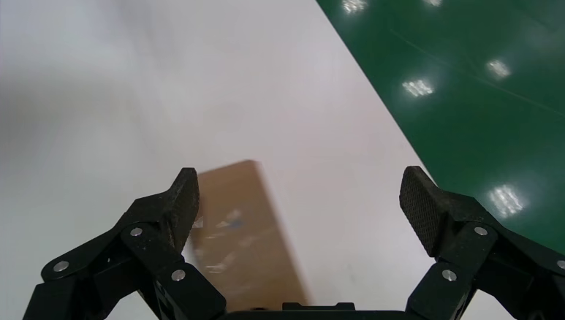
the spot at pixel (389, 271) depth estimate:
388 millimetres
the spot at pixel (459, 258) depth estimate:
85 millimetres
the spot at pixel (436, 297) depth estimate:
73 millimetres
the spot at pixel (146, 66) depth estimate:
504 millimetres
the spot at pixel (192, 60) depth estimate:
518 millimetres
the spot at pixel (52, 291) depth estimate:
76 millimetres
